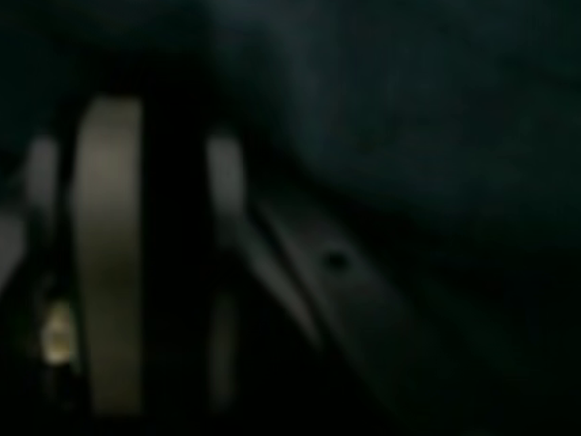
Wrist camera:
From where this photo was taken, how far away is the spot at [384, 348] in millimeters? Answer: 71
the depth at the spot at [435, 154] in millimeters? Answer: 103
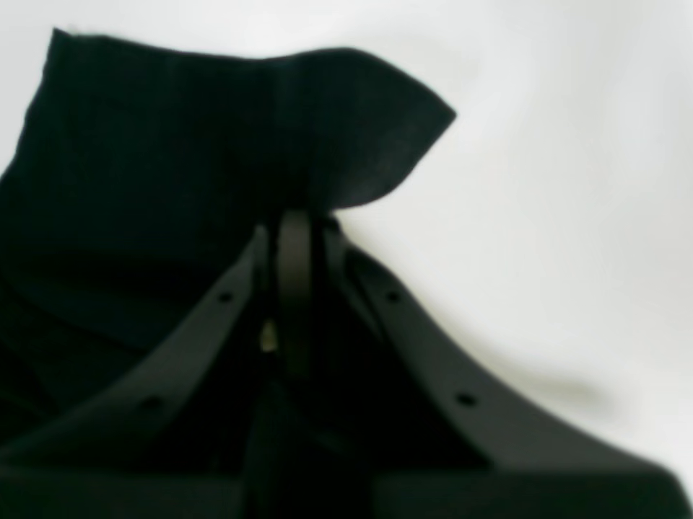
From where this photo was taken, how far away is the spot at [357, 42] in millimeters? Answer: 124
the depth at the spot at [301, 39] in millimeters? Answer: 128
